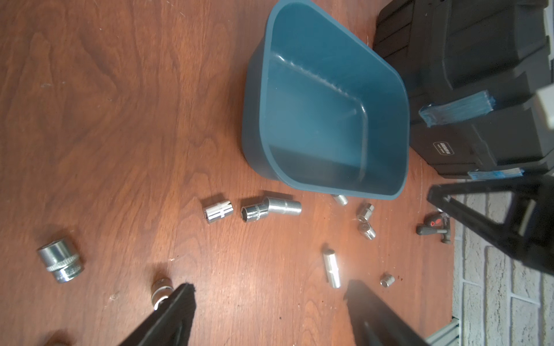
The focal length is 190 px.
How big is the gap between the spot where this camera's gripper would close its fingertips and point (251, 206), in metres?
0.114

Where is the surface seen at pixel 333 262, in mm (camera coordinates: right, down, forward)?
(83, 113, 270)

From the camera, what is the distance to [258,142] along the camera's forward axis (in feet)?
0.525

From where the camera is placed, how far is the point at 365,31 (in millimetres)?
342

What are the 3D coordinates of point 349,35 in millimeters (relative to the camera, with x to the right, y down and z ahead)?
(82, -142, 210)

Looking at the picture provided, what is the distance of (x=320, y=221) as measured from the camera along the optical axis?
27.8 centimetres

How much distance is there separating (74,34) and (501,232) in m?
0.384

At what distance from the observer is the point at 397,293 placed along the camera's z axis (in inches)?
15.48

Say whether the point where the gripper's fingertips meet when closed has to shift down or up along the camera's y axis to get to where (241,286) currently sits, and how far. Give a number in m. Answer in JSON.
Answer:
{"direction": "down", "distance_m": 0.063}

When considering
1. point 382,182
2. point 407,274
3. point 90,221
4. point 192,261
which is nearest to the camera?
point 90,221

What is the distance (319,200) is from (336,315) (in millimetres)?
167

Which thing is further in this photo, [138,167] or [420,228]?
[420,228]

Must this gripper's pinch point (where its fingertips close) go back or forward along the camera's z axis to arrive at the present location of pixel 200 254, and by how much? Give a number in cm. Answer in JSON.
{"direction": "forward", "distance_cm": 9.4}

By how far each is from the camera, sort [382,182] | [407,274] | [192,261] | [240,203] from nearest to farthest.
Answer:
1. [192,261]
2. [240,203]
3. [382,182]
4. [407,274]

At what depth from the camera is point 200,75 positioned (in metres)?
0.191

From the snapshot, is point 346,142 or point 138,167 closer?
point 138,167

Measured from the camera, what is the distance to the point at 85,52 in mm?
147

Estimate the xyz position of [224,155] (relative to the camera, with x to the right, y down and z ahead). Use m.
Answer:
(-0.051, -0.020, 0.203)

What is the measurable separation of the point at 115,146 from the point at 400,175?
1.097ft

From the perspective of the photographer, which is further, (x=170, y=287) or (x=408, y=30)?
(x=408, y=30)

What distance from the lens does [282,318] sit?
0.240 m

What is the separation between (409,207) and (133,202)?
49.6 centimetres

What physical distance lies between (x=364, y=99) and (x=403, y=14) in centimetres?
13.9

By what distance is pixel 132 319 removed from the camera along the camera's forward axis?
0.520 ft

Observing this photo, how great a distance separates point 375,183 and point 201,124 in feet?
0.836

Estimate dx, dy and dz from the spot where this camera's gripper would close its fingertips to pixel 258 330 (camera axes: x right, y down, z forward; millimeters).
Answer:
(-17, 116, 127)

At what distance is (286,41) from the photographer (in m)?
0.215
